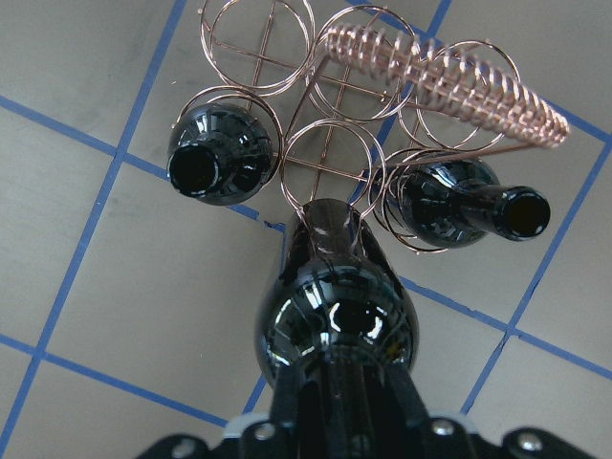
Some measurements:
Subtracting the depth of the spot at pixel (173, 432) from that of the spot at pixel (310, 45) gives -3 in.
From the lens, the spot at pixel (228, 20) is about 17 in away.
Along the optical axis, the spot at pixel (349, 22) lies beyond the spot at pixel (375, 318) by 11 in.
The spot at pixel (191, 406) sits 20 in from the camera.
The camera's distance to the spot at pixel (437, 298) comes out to 20 in.
